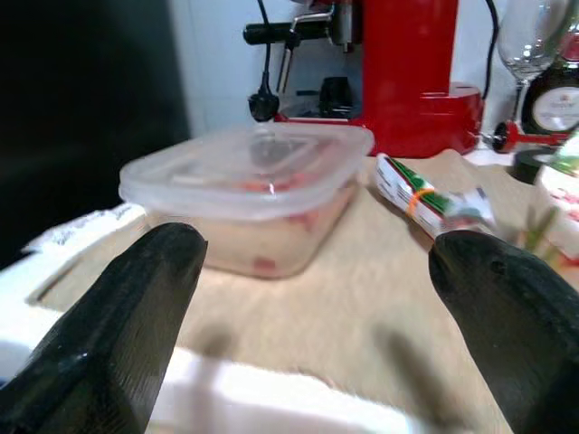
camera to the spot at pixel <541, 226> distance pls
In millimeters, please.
Around 159 mm
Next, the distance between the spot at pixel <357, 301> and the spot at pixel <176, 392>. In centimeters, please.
Around 9.8 cm
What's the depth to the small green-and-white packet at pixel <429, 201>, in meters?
Around 0.247 m
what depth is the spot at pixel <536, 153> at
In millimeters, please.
Around 377 mm
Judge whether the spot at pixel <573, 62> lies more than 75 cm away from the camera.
No
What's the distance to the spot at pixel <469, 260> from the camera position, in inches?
Around 3.3 in
